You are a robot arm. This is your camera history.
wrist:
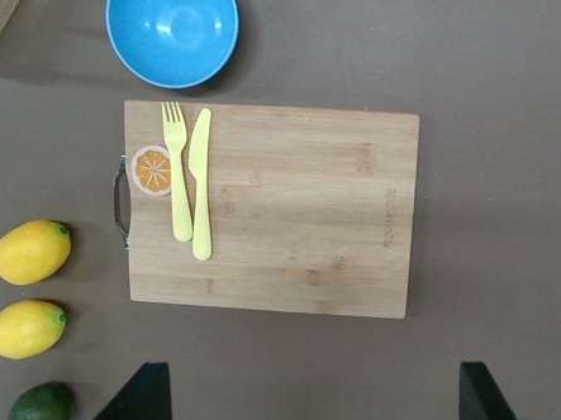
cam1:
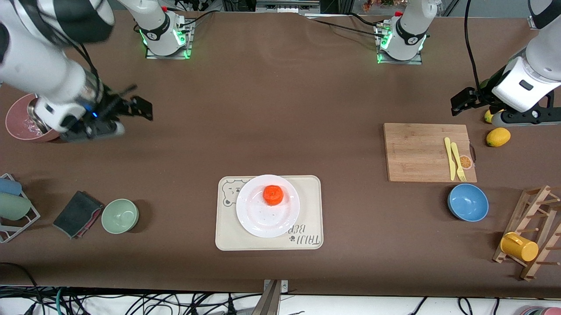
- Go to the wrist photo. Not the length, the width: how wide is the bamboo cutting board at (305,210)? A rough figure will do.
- 0.32 m
